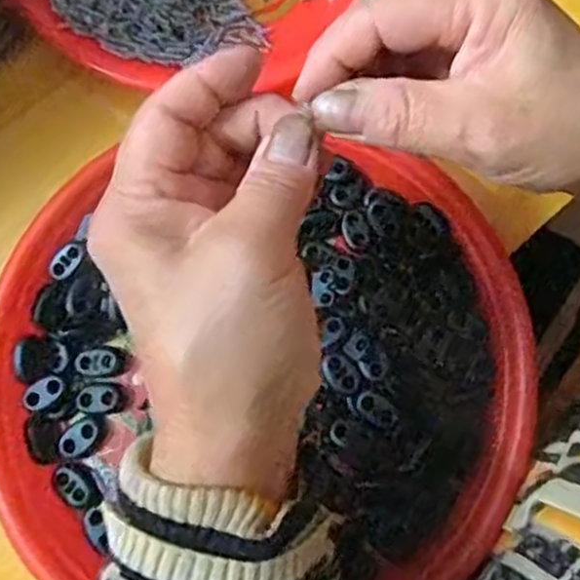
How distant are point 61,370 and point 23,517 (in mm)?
62

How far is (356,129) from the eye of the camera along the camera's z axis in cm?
23.9

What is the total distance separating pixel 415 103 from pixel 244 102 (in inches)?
2.31

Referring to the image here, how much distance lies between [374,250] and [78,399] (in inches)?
5.95

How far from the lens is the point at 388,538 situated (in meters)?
0.337

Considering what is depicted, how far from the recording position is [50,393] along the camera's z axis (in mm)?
354

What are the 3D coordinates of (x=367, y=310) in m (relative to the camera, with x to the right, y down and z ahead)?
(0.036, 0.009, 0.349)

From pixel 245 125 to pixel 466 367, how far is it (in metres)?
0.161

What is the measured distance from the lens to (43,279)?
35.7 cm

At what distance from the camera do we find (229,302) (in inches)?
8.39

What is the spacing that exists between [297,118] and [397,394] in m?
0.152

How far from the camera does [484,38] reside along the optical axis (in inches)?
8.69

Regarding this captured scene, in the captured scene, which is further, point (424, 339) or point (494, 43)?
point (424, 339)

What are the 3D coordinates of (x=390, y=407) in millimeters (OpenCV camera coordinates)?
(45, 51, 346)

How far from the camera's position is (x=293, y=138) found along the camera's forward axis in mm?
242

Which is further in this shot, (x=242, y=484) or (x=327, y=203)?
(x=327, y=203)

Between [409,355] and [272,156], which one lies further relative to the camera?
[409,355]

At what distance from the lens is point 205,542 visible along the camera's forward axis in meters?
0.223

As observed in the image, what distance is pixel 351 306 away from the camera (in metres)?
0.348

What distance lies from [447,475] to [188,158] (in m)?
0.190

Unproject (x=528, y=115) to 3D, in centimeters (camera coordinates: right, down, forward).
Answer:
(7.1, -5.2, 21.7)
